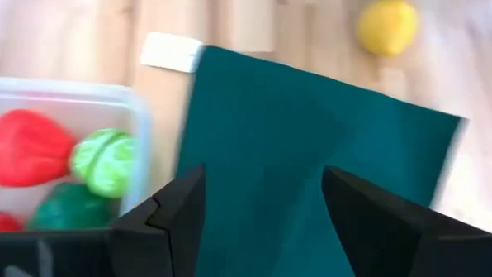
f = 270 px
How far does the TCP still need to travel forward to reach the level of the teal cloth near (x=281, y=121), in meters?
approximately 0.127 meters
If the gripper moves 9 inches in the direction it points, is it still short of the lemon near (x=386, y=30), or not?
no
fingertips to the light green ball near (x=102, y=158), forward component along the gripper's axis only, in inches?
approximately 3.0 inches
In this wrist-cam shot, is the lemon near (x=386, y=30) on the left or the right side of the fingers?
right
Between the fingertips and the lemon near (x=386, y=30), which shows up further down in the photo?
the fingertips
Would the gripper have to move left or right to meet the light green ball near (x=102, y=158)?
left
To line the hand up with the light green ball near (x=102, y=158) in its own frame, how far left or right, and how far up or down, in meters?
0.106 meters left / 0.029 meters down
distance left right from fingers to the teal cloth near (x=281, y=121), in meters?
0.027 meters right
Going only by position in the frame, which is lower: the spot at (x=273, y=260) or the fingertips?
the spot at (x=273, y=260)
